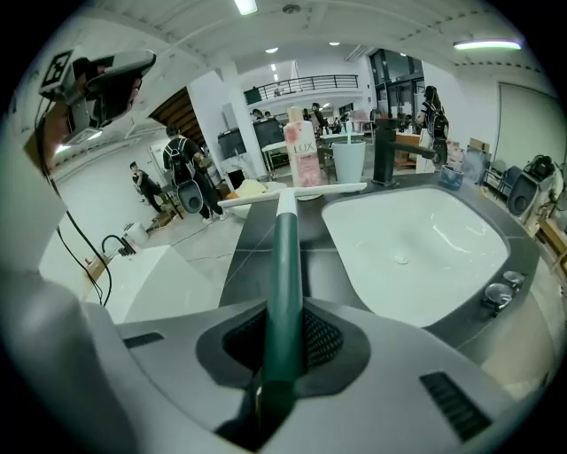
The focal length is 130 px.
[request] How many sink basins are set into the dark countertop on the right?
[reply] One basin.
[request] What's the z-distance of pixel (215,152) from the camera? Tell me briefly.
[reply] 2546 millimeters or so.
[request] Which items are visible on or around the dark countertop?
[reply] A sink basin, a black faucet, a pink and white bottle, a light-coloured cup and a yellowish cloth-like item are visible.
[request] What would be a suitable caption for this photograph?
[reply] A gripper holds a green-handled tool with a white crosspiece beside a washbasin in a large, bright room.
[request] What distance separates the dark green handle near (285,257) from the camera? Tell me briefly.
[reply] Estimated at 99 millimeters.
